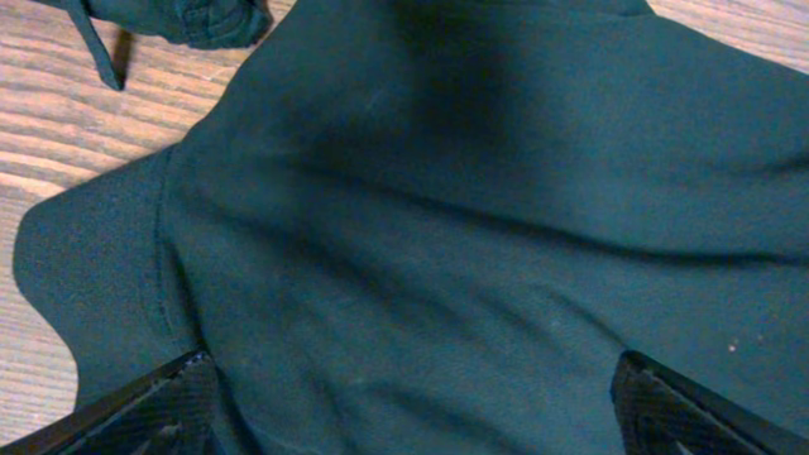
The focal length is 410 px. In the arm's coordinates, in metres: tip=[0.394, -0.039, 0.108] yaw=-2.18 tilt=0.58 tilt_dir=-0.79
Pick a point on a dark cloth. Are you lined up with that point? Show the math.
Dark cloth: at (478, 196)
Going straight down, the gripper lands at: (378, 318)
Gap right in the image ≈ 0.052 m
Gap up in the image ≈ 0.064 m
Image right, in the arm's axes = (cos(yaw), sin(yaw)) = (cos(-2.18), sin(-2.18)) = (-0.572, -0.820)
Image up, in the arm's axes = (-sin(yaw), cos(yaw)) = (0.820, -0.572)
Move = gap right × image right + gap up × image up = 0.052 × (-0.572, -0.820) + 0.064 × (0.820, -0.572) = (0.023, -0.079) m
Goal = tip + move = (0.394, -0.039) + (0.023, -0.079) = (0.417, -0.118) m
Distance to move = √(0.023² + (-0.079)²) = 0.082 m
Lined up (within 0.02 m)? 0.082 ≥ 0.02, so no
